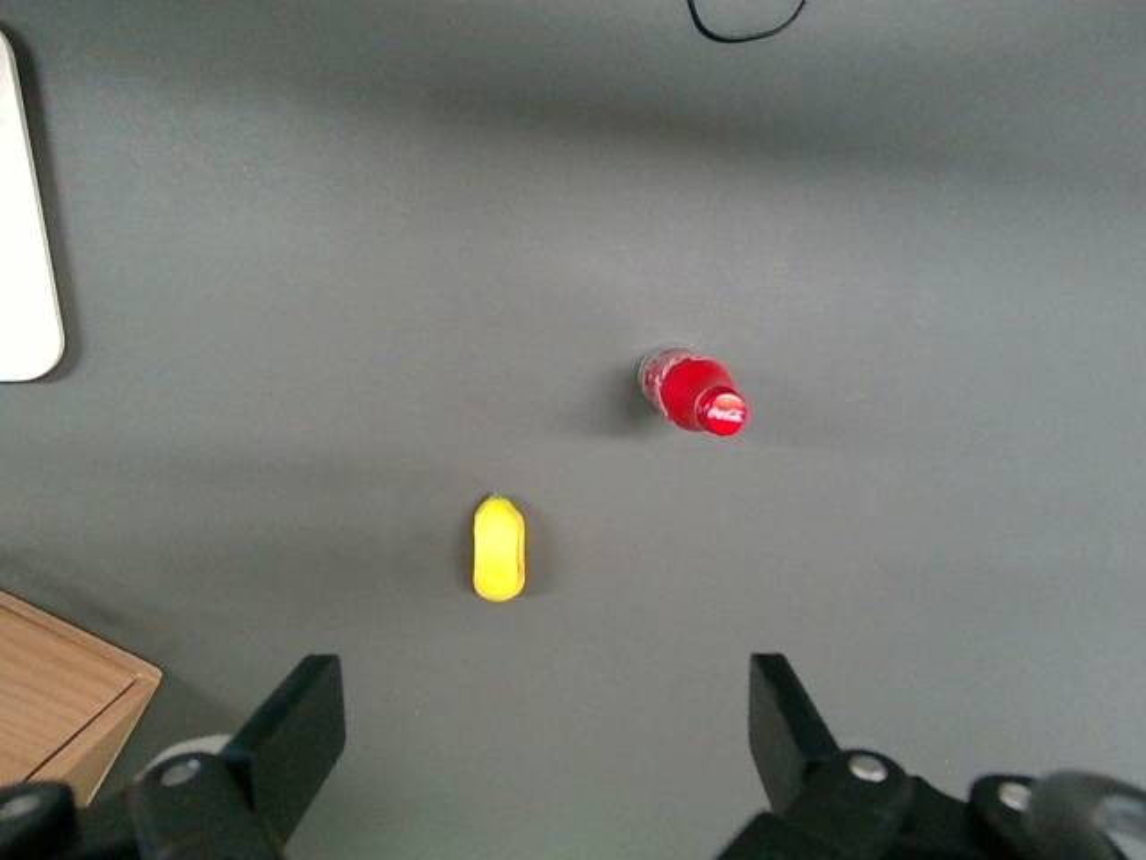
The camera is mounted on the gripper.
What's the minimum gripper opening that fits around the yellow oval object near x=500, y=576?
about 3.9 cm

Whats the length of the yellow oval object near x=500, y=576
about 8.6 cm

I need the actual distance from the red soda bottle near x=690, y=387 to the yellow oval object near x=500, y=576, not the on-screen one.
about 23.0 cm

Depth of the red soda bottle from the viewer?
about 47.0 cm

